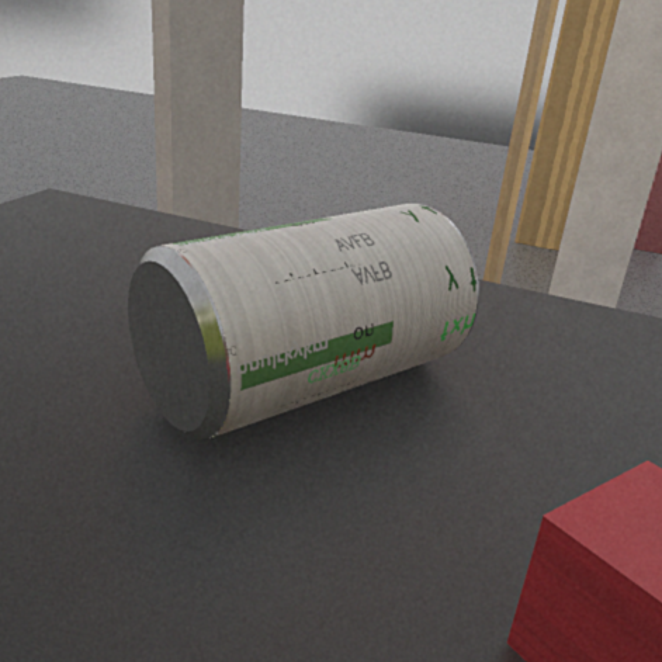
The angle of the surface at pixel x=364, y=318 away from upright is 17°.
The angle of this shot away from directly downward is 64°.
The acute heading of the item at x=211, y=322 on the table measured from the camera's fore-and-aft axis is 49°.
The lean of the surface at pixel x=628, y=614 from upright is 0°.
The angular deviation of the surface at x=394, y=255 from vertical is 51°.
